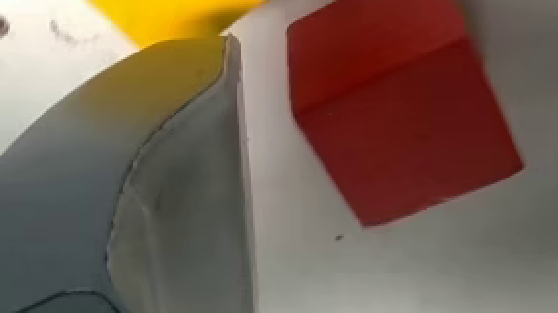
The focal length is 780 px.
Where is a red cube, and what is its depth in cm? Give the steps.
Pixel: (392, 105)
Opposite edges: (305, 133), (479, 62)
Apparent size = sqrt((479 - 305)^2 + (133 - 62)^2) = 188 px
Actual size: about 3.9 cm
Depth = focal length * actual size / apparent size = 780 * 3.9 / 188 = 16.2 cm
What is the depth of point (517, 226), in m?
0.24
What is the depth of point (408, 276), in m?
0.25
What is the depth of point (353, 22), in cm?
18.0
